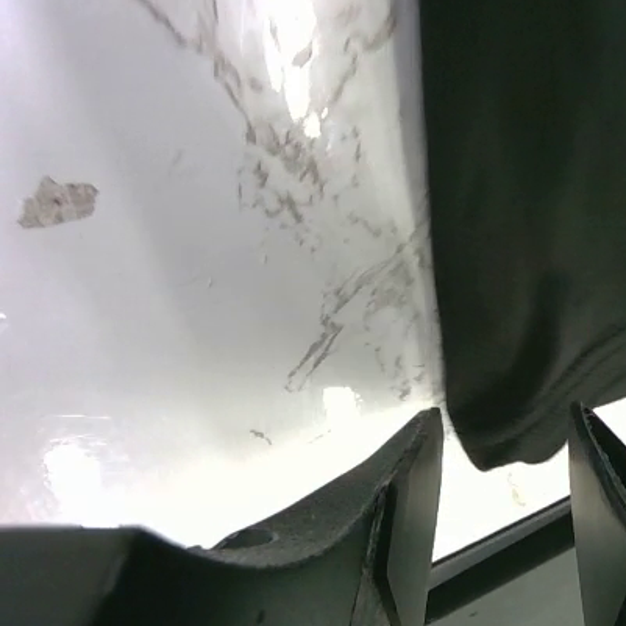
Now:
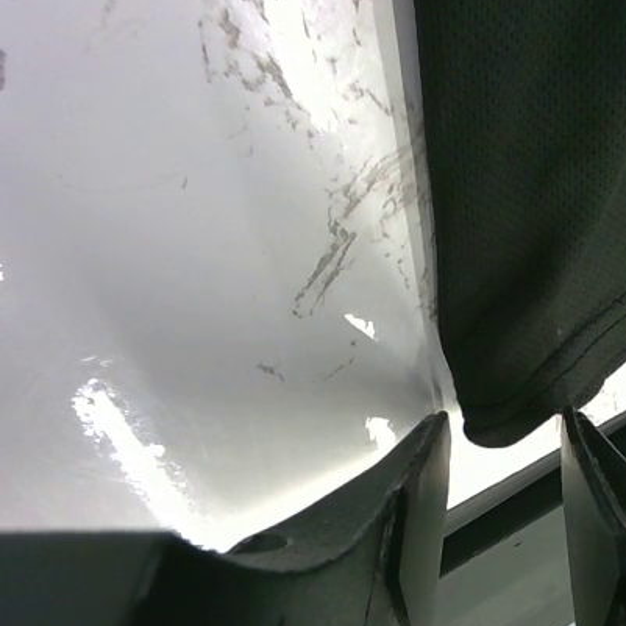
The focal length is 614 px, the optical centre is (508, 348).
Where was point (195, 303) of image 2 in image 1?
[206, 376]
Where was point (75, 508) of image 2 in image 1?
hidden
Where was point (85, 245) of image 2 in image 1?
[127, 327]
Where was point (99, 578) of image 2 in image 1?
on the gripper
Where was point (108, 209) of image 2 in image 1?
[149, 301]
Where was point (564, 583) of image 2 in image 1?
out of view
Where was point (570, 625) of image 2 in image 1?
out of view
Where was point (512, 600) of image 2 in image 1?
out of view
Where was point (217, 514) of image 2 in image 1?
hidden
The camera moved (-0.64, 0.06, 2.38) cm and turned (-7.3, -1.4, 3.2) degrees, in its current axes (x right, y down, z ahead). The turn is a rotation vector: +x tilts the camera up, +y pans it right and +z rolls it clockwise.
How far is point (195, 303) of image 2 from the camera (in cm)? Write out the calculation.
Match in image 1: (206, 376)
Lens distortion: small
Without the rotation = (206, 376) rotated by (7.3, 1.4, -3.2) degrees = (224, 314)
Shift in x = 224 - 195 = 29 px
Pixels from centre = 224 - 508 = -284 px
Depth = (focal length * move right - pixels from centre * move ahead) / shift = (614 * (-0.64) - (-284) * 2.38) / 29 = (-392.96 - (-675.92)) / 29 = 282.96 / 29 = 9.8 cm
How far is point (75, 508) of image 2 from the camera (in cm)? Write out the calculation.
Match in image 1: hidden, so can't triangulate
Depth by eye: about 11.0 cm
